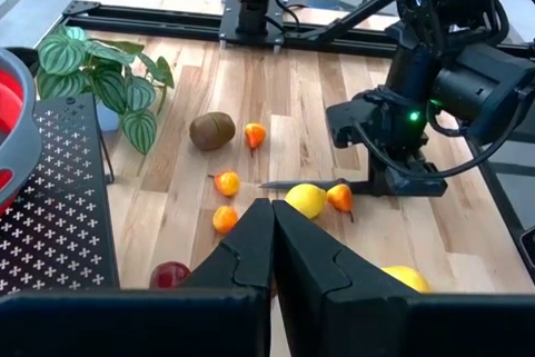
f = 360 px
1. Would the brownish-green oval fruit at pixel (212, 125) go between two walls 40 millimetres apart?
no
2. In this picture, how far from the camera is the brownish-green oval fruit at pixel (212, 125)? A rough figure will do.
around 0.50 metres
